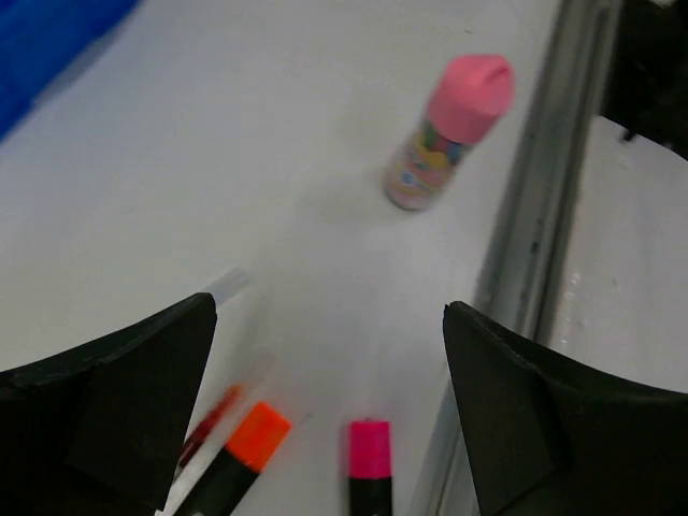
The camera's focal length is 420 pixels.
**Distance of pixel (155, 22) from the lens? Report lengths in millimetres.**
approximately 353 mm

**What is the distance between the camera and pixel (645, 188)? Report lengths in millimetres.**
approximately 395 mm

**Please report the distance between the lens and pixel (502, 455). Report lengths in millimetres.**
approximately 94 mm

